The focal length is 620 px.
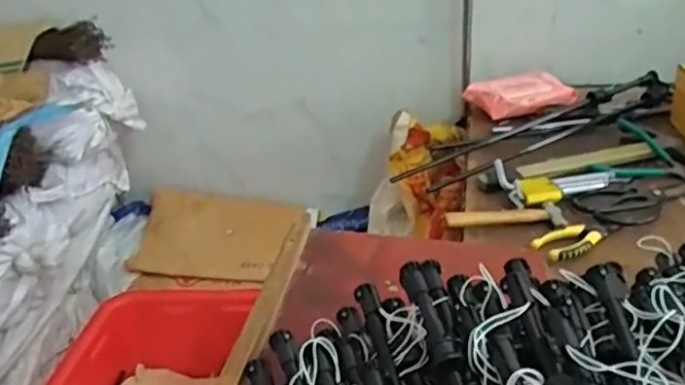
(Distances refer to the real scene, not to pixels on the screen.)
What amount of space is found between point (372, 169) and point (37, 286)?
0.770 metres

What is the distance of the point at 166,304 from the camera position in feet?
4.235

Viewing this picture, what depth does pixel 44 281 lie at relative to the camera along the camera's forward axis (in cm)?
120.0

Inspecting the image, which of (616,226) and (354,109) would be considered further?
(354,109)

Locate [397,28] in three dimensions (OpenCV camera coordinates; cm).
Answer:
(12.3, -36.8, 138.9)

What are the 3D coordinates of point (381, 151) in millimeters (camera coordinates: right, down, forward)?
(95, -100, 1494)

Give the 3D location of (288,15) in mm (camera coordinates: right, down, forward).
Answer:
(-110, -363, 1265)

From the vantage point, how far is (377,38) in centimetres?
138.6

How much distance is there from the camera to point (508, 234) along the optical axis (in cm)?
81.7

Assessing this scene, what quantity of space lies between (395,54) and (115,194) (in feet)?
2.323

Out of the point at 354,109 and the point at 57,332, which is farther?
the point at 354,109

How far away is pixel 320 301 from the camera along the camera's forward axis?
676 millimetres

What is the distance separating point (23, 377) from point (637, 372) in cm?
109.1

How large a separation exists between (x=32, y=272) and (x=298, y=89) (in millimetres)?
680

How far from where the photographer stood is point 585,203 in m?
0.838

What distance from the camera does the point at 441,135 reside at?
4.123ft

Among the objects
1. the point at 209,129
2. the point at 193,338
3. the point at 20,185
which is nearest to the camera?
the point at 20,185

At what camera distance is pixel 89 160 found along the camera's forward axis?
1.286 metres

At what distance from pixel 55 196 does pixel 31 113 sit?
0.269 meters

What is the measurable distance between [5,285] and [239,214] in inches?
22.84

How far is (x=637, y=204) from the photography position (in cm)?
82.4

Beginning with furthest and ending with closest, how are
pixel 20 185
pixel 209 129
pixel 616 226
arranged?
pixel 209 129
pixel 20 185
pixel 616 226

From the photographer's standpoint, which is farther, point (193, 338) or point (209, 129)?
point (209, 129)
